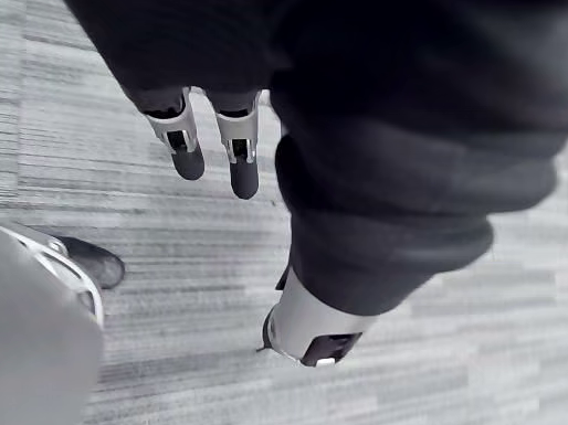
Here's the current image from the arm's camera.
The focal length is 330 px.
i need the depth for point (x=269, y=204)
622 millimeters
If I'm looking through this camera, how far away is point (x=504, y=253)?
851 millimeters
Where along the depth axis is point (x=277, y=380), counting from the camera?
596 millimeters
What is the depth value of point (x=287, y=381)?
603 millimeters
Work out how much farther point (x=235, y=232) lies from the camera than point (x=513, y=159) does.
535 millimeters
